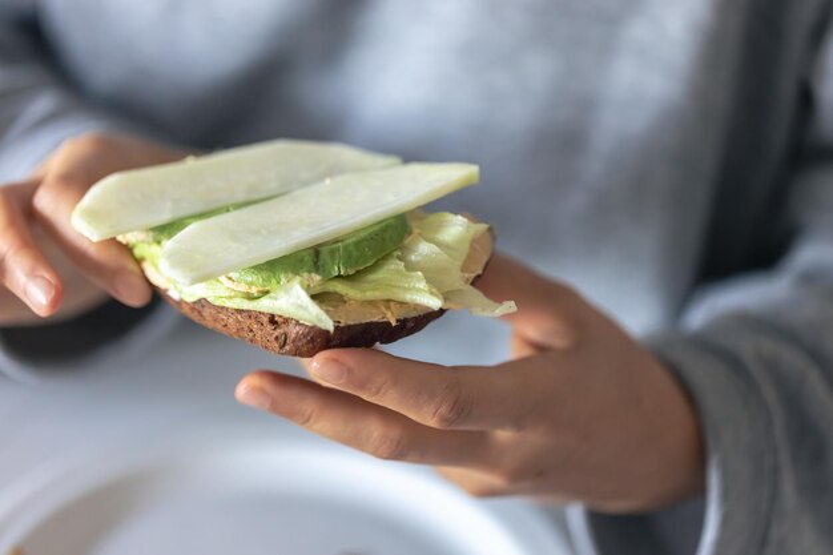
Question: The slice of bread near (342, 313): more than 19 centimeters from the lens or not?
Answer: yes

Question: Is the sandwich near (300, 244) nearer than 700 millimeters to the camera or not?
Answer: yes

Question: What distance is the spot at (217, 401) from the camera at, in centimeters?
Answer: ~56 centimeters

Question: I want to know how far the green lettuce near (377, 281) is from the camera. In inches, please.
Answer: ~16 inches

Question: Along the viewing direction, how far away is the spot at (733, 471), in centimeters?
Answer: ~49 centimeters

